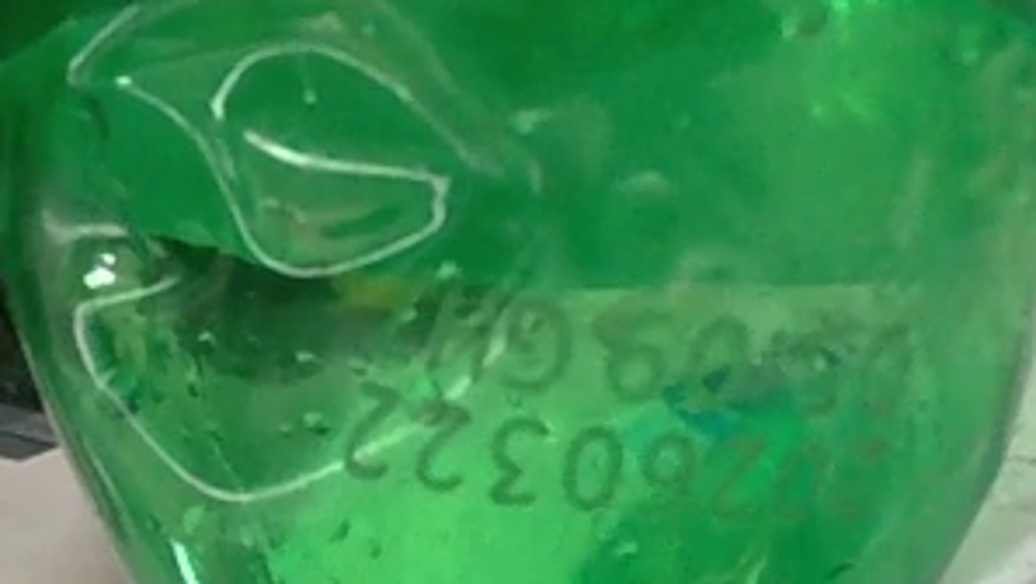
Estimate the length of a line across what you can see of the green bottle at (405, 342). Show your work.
Physical span: about 5.2 cm
Edge pixels: (26, 342), (1027, 342)
Span in the image = 1027 - 26 = 1001 px
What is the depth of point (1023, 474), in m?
0.389
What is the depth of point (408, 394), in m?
0.061
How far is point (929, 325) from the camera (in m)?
0.065
